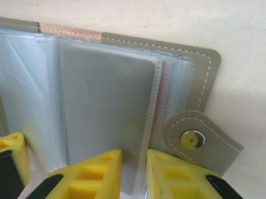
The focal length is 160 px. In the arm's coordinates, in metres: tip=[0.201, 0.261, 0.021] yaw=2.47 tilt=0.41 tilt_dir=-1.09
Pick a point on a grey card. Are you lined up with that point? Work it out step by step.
Grey card: at (104, 107)
Going straight down, the gripper lands at: (136, 155)
Error right in the picture ≈ -0.020 m
Error up in the picture ≈ 0.027 m
Picture right, in the arm's axes = (cos(yaw), sin(yaw)) = (cos(2.47), sin(2.47)) = (-0.783, 0.622)
Picture up, in the arm's axes = (-sin(yaw), cos(yaw)) = (-0.622, -0.783)
Move = error right × picture right + error up × picture up = -0.020 × (-0.783, 0.622) + 0.027 × (-0.622, -0.783) = (-0.001, -0.034) m
Goal = tip + move = (0.201, 0.261) + (-0.001, -0.034) = (0.200, 0.227) m
Distance to move = √((-0.001)² + (-0.034)²) = 0.034 m
Lined up (within 0.02 m)? 0.034 ≥ 0.02, so no
